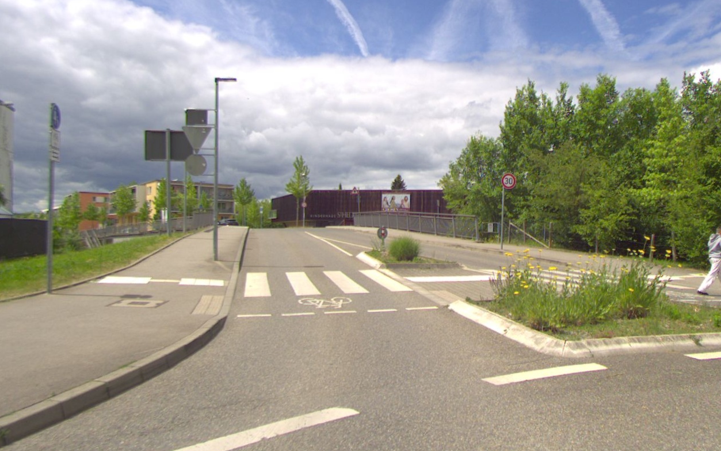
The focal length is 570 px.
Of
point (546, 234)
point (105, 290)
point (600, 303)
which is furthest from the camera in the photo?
point (546, 234)

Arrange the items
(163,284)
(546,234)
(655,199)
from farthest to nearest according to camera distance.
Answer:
(546,234)
(655,199)
(163,284)

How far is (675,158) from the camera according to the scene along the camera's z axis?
20.7 meters

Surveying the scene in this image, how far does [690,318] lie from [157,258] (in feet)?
42.7

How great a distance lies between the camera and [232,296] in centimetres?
1093

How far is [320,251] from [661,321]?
47.6 ft

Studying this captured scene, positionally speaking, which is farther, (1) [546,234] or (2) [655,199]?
(1) [546,234]

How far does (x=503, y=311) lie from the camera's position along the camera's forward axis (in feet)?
28.7

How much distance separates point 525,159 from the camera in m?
30.9

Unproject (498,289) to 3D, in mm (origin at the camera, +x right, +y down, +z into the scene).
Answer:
(2400, 1063, 9705)

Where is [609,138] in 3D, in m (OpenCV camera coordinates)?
(12.63, -4.24, 27.95)

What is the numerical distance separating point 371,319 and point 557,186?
15690 millimetres

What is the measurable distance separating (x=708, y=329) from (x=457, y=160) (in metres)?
28.7

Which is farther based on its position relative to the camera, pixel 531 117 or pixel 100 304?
pixel 531 117

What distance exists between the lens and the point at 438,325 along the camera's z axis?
27.0 feet

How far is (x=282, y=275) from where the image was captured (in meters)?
14.5

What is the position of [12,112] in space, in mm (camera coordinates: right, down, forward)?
(-26245, -8214, 46327)

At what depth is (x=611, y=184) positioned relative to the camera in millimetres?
24012

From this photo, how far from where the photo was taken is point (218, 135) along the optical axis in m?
16.7

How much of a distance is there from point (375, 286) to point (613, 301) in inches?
209

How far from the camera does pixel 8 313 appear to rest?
27.7ft

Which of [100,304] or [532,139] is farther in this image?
[532,139]

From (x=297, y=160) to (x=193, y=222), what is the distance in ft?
128
